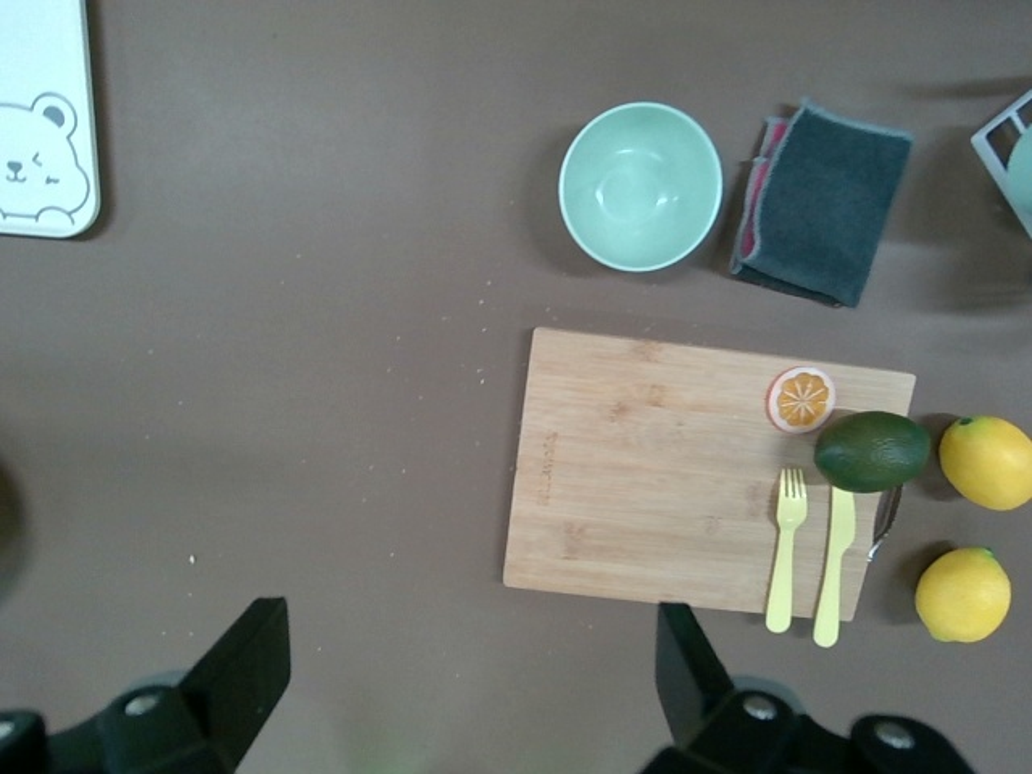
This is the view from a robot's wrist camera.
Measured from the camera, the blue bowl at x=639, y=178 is 49cm away.
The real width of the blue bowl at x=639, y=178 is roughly 12cm.
